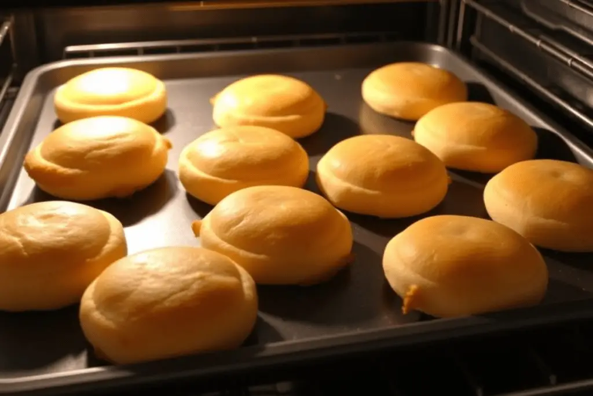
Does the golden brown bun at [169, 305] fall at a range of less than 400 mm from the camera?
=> no
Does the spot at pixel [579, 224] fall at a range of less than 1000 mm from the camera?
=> yes
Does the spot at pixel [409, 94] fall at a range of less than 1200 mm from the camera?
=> yes
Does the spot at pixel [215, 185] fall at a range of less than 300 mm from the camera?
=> no
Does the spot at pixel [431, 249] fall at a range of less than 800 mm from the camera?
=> yes
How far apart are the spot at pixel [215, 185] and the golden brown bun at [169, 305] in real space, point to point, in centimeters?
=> 13.8 cm
